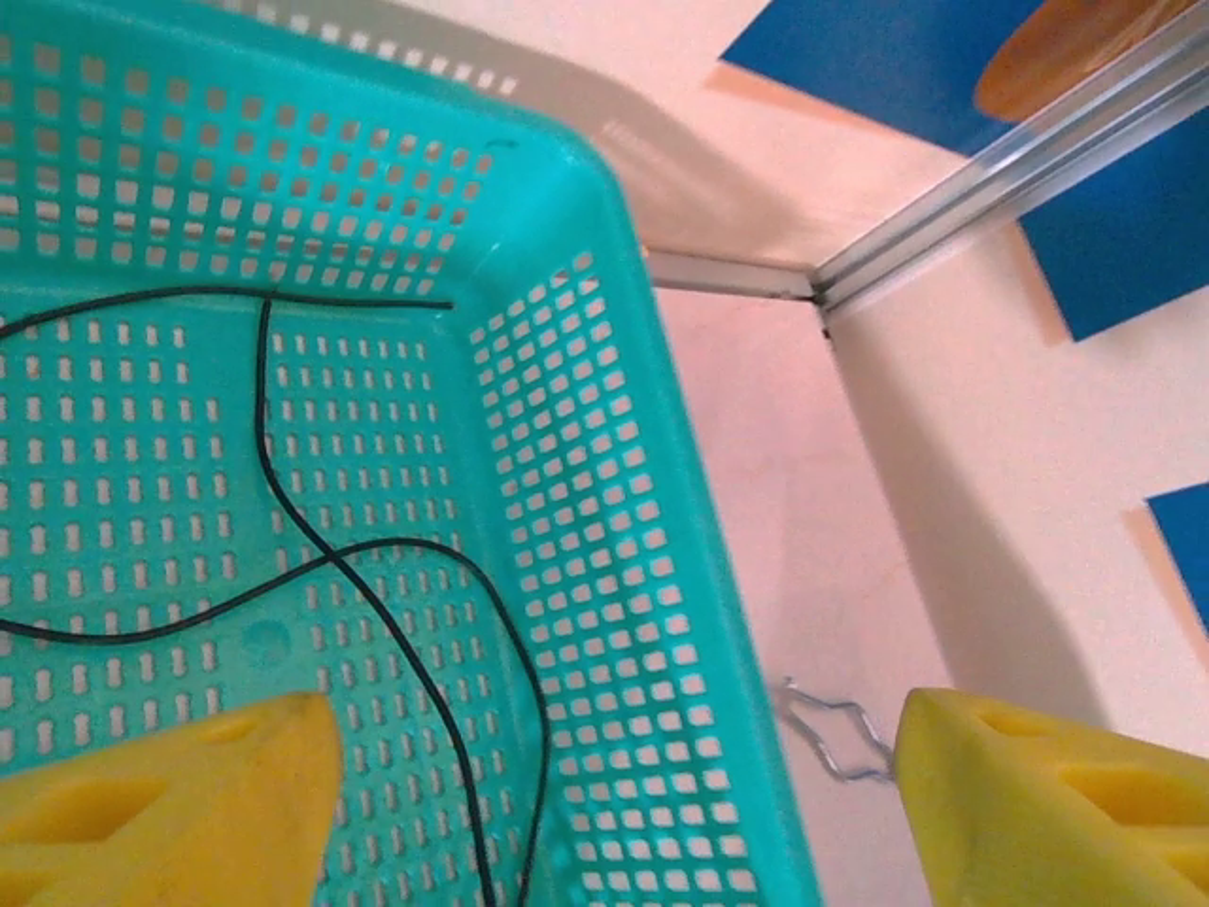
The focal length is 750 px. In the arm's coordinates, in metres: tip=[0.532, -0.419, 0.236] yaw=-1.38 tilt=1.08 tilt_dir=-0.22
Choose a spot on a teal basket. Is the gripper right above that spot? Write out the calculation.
Teal basket: pixel (186, 142)
Where the gripper would land: (244, 803)
Offset right in the image ≈ -0.075 m
Offset up in the image ≈ 0.189 m
Image right, in the arm's axes = (cos(yaw), sin(yaw)) = (cos(-1.38), sin(-1.38)) = (0.190, -0.982)
Image up, in the arm's axes = (-sin(yaw), cos(yaw)) = (0.982, 0.190)
Move = offset right * image right + offset up * image up = -0.075 * (0.190, -0.982) + 0.189 * (0.982, 0.190) = (0.171, 0.110) m
New position = tip + move = (0.532, -0.419) + (0.171, 0.110) = (0.703, -0.309) m
Length of the move = sqrt(0.171^2 + 0.110^2) = 0.203 m
Lined up (within 0.02 m)? 0.203 >= 0.02, so no
